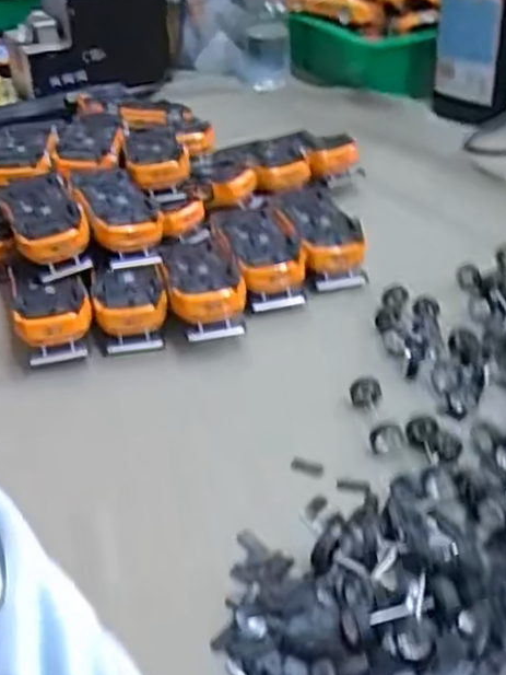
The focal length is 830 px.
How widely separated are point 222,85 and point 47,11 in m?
0.23

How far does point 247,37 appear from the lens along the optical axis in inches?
41.63

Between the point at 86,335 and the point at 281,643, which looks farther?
the point at 86,335

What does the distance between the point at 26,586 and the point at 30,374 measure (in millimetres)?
316

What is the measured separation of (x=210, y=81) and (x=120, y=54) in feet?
0.39

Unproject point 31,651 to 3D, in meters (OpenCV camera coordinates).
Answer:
(-0.067, 0.094, 0.253)

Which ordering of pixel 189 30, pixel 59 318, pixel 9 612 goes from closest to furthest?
pixel 9 612 → pixel 59 318 → pixel 189 30

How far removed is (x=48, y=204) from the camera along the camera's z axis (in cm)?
64.2

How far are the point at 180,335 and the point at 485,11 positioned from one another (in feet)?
1.58

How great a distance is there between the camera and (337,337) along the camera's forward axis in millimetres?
599

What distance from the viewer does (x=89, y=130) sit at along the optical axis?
749 mm

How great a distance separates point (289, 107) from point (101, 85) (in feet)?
0.74

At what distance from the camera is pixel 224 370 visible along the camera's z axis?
595 mm

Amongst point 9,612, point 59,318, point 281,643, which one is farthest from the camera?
point 59,318

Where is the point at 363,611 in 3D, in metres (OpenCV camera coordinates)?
(0.051, 0.126, 0.395)

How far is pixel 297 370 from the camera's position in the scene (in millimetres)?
591

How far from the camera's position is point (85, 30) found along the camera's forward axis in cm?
97.3

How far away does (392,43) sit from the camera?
3.082 ft

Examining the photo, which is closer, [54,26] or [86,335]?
[86,335]

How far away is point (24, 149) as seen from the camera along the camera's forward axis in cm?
72.9

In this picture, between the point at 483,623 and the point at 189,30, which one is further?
the point at 189,30

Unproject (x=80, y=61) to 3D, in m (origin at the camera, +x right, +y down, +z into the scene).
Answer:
(-0.205, -0.327, 0.954)

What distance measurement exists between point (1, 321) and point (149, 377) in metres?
0.13
